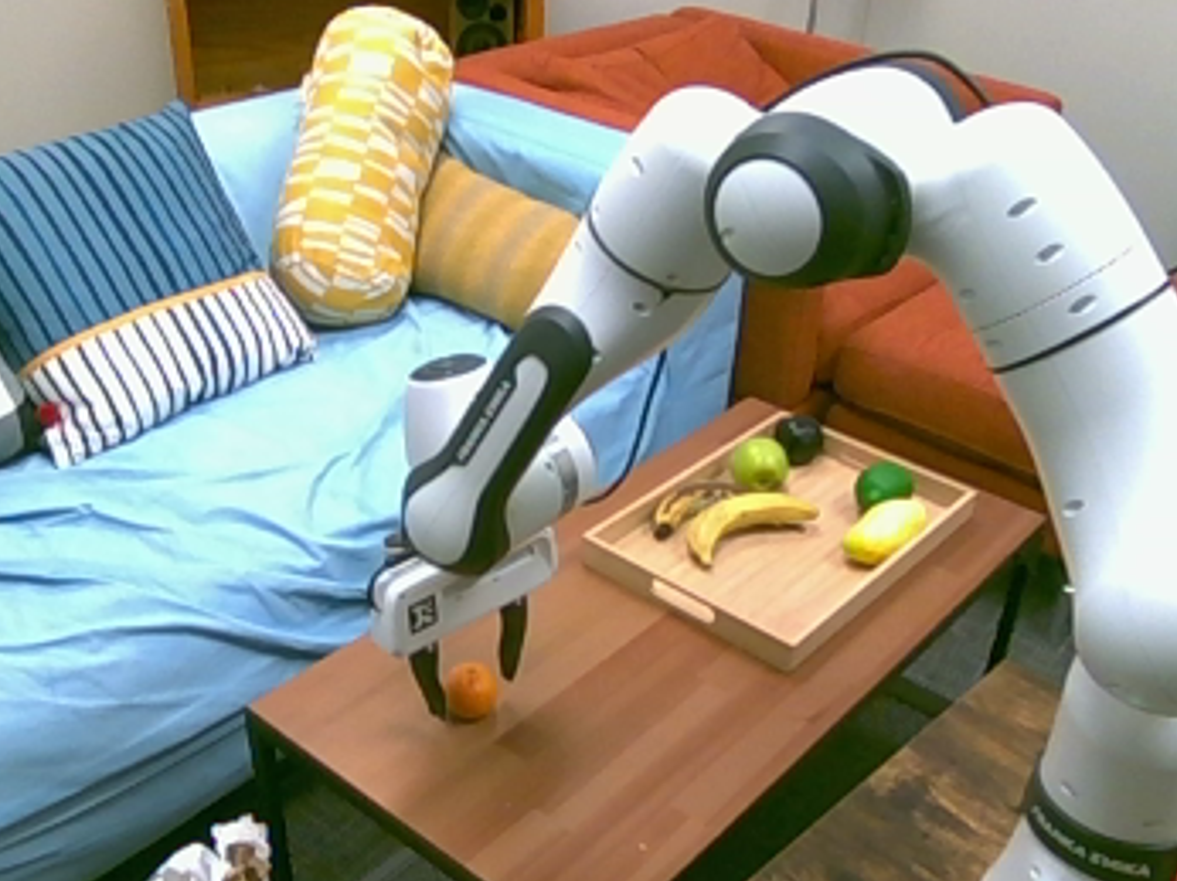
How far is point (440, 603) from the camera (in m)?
1.229
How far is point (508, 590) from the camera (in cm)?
128.1
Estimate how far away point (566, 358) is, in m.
0.952
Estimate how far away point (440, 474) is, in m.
1.045
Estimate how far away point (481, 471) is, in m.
1.023
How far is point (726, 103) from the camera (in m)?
0.878
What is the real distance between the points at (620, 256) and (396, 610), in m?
0.410
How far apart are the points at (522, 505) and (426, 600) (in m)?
0.198
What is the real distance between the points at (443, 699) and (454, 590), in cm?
11.6
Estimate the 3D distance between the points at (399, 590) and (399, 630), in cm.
4.0
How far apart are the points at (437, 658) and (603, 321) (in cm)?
42.9
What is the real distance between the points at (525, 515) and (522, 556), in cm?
21.4
